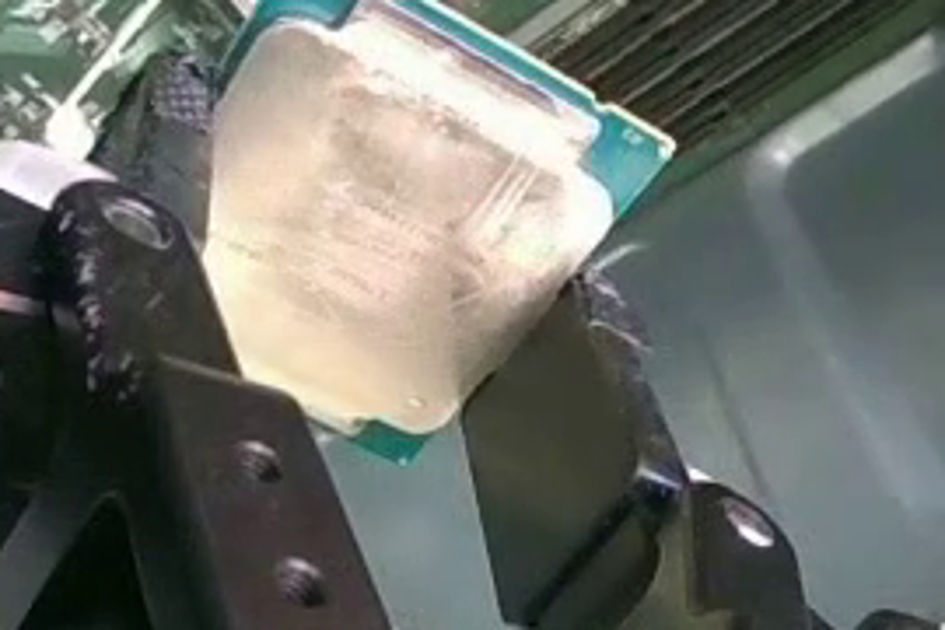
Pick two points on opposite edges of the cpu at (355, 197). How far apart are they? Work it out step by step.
True size ≈ 4.2 cm
Endpoints: (212, 113), (544, 308)
Size in the image = √((544 − 212)² + (308 − 113)²) = 385 px
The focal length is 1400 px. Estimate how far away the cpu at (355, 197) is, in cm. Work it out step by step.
Distance from the camera = focal length × true size ÷ size in the image = 1400 × 4.2 ÷ 385 = 15.3 cm
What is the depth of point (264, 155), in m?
0.141
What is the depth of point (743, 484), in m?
0.257
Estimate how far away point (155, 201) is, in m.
0.119
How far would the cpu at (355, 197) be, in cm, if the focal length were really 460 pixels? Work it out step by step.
Distance from the camera = focal length × true size ÷ size in the image = 460 × 4.2 ÷ 385 = 5.0 cm
